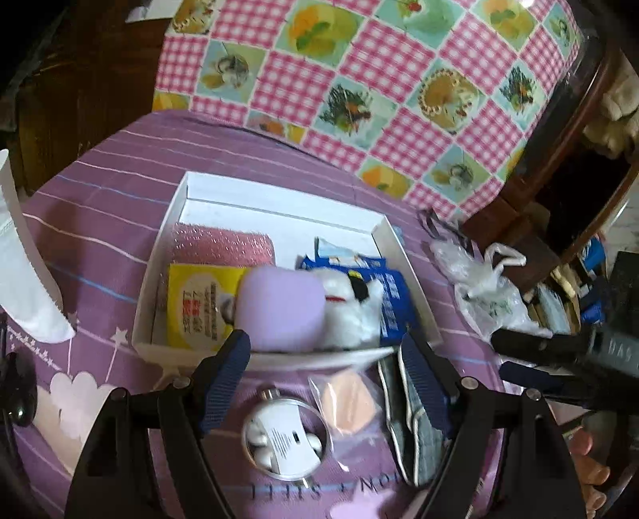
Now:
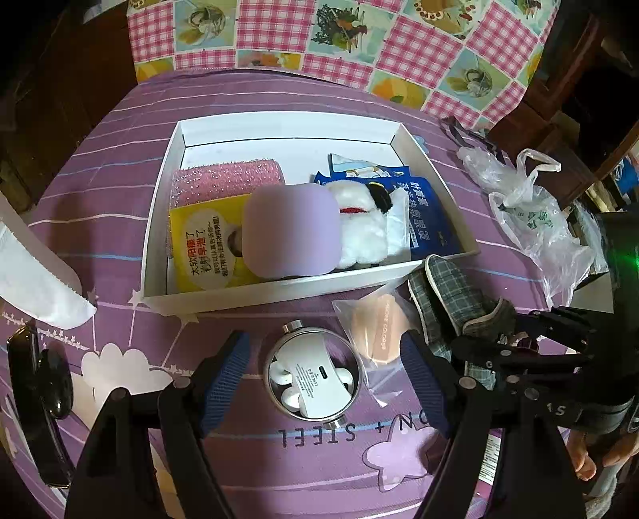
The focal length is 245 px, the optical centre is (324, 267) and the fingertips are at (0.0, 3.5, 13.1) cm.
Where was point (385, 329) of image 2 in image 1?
[351, 404]
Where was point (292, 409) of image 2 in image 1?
[265, 467]
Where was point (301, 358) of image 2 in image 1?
[277, 423]
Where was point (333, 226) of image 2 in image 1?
[318, 312]
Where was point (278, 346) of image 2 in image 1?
[256, 411]
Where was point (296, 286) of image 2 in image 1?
[278, 359]
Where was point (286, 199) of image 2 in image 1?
[281, 281]
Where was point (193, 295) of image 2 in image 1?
[181, 351]
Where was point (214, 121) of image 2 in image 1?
[218, 182]
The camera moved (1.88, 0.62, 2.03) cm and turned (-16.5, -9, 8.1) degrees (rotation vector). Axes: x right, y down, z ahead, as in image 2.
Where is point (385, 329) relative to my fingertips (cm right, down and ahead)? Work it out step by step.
In image 1: (351, 404)
Lens distortion: too large to triangulate
Depth: about 17.4 cm
Right of the camera: about 4.5 cm
Down from the camera: about 4.6 cm
Offset = (right, down, depth) - fingertips = (4.5, 4.6, 17.4) - (0.0, 3.5, 13.1) = (4.5, 1.1, 4.3) cm
Between the fingers? no
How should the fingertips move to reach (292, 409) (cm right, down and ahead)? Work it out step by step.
In image 1: (265, 467)
Lens distortion: too large to triangulate
Depth: about 13.1 cm
Right of the camera: about -2.0 cm
Down from the camera: about 8.7 cm
Offset = (right, down, depth) - fingertips = (-2.0, 8.7, 13.1) - (0.0, 3.5, 13.1) = (-2.0, 5.2, 0.0) cm
Between the fingers? no
